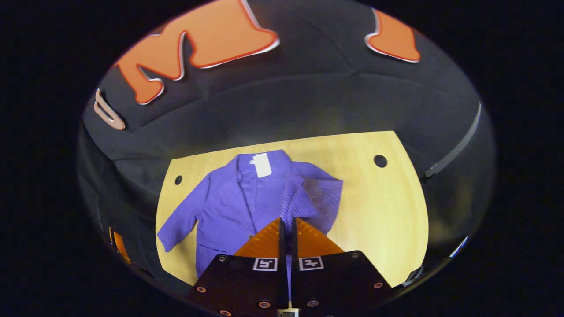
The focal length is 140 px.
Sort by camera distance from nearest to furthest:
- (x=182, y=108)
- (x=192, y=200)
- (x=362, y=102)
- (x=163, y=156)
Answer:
(x=182, y=108), (x=362, y=102), (x=192, y=200), (x=163, y=156)

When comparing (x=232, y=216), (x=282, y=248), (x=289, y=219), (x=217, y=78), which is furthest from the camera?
(x=232, y=216)

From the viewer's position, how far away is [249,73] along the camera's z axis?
20.5 cm

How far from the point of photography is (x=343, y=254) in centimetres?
6.5

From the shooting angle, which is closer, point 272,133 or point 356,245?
point 356,245

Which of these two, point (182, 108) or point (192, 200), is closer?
point (182, 108)

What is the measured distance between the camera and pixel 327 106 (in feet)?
1.074

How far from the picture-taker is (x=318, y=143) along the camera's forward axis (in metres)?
0.517

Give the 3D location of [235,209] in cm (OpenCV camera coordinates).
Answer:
(-14.7, 16.2, 39.3)

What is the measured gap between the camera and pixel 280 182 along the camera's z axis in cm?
43.9

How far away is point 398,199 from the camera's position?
0.334 metres

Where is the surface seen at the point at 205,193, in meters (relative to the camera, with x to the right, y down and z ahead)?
(-0.281, 0.128, 0.451)

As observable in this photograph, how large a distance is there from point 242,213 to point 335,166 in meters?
0.340

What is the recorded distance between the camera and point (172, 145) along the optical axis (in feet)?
1.441

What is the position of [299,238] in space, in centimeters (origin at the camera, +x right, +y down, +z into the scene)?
(1.3, 7.0, 9.8)

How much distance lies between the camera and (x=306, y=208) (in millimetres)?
156

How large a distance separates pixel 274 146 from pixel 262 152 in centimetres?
5.9

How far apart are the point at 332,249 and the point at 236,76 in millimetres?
309

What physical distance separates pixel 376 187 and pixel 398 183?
0.334ft

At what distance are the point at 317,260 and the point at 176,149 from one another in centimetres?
65.2

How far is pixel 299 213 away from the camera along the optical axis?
152 mm

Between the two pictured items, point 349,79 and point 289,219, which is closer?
point 289,219

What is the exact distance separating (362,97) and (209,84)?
0.349 m
